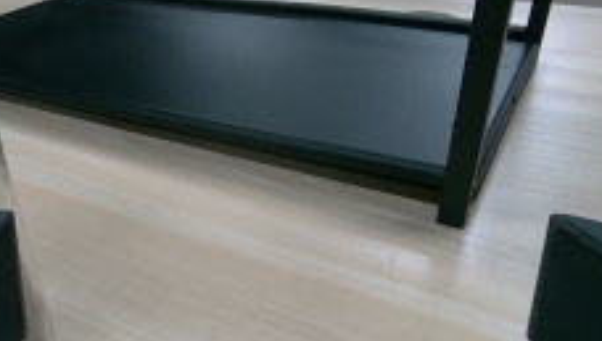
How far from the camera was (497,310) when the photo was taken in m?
0.198

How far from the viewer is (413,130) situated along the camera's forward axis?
0.951 feet

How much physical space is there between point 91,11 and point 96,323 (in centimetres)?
34.9

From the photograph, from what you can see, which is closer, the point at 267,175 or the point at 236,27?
the point at 267,175

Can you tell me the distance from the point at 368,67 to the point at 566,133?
0.113 metres

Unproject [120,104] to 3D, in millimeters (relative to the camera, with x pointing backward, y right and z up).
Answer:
(-301, -98, 36)

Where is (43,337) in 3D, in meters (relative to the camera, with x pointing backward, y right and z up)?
(-0.152, -0.072, -0.047)

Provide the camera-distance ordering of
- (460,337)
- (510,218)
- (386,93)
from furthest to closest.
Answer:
(386,93) > (510,218) > (460,337)

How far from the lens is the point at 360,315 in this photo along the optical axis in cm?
19.3

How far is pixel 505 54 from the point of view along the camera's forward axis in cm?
37.6

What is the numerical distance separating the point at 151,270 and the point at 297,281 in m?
0.054

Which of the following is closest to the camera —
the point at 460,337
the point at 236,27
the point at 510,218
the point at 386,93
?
the point at 460,337

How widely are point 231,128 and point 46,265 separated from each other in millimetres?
109

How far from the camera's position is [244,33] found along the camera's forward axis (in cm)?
41.1

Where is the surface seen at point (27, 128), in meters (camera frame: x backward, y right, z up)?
(-0.306, -0.153, 0.024)

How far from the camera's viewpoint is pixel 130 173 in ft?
0.871

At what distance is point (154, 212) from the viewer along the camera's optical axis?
0.785 ft

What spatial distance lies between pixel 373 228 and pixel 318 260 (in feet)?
0.101

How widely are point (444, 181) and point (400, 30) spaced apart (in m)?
0.213

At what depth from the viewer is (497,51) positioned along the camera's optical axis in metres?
0.200

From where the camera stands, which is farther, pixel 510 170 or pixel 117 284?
pixel 510 170

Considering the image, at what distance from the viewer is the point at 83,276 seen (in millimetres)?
202
